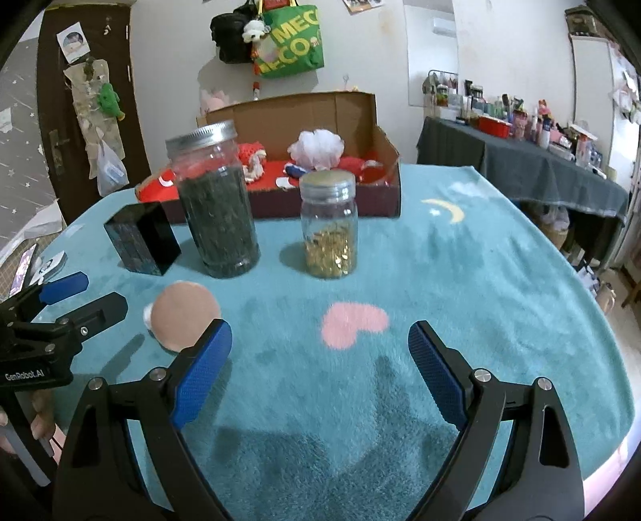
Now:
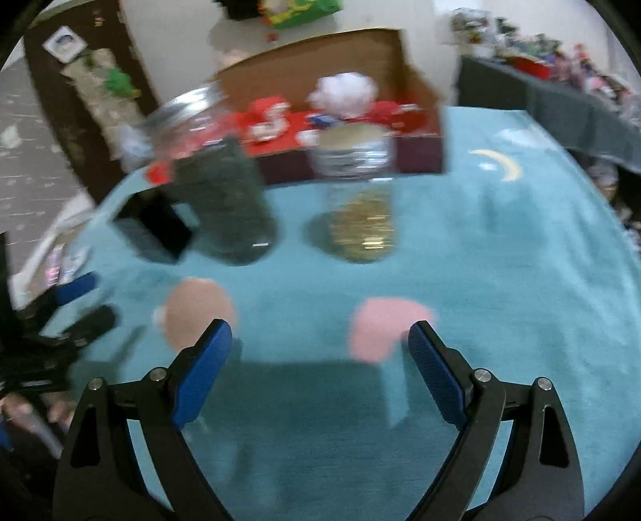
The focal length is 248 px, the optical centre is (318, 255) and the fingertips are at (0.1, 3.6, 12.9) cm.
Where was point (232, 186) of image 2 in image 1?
[232, 207]
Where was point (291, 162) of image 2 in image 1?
[271, 200]
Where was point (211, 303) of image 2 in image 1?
[203, 306]
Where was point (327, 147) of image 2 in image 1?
[310, 182]
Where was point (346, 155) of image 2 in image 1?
[326, 189]
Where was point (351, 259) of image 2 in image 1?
[320, 277]
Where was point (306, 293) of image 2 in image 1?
[284, 301]
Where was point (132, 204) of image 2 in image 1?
[125, 212]
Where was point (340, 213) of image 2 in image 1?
[315, 237]
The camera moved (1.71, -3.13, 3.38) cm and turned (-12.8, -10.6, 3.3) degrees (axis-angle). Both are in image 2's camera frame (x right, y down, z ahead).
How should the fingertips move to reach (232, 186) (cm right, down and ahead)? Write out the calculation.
Match in image 1: (232, 207)
Lens distortion: small
Corrected for the turn = (232, 207) rotated by (12.8, 10.6, -3.3) degrees = (273, 154)
Shift in x = 273 - 232 = 41 px
Pixels from centre = 273 - 318 = -45 px
Depth = (focal length × move right - pixels from centre × move ahead) / shift = (248 × 1.71 - (-45) × 3.38) / 41 = (424.08 - (-152.1)) / 41 = 576.18 / 41 = 14.1 cm
Right of the camera ≈ -5.2 cm
Down from the camera ≈ -4.2 cm
Offset = (right, down, depth) - fingertips = (-5.2, -4.2, 14.1) - (0.1, 3.6, 12.9) = (-5.3, -7.8, 1.2) cm
Between the fingers? no
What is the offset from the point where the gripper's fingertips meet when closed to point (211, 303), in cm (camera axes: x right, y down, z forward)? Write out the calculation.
Match in image 1: (203, 306)
Lens distortion: small
Corrected for the turn = (203, 306) rotated by (12.8, 10.6, -3.3) degrees = (258, 253)
Shift in y = 253 - 303 = -50 px
Pixels from centre = 253 - 255 = -2 px
Depth = (focal length × move down - pixels from centre × move ahead) / shift = (248 × (-3.13) - (-2) × 3.38) / (-50) = (-776.24 - (-6.76)) / (-50) = -769.48 / (-50) = 15.4 cm
Right of the camera ≈ -7.2 cm
Down from the camera ≈ 3.2 cm
Offset = (right, down, depth) - fingertips = (-7.2, 3.2, 15.4) - (0.1, 3.6, 12.9) = (-7.3, -0.4, 2.5) cm
Between the fingers? no
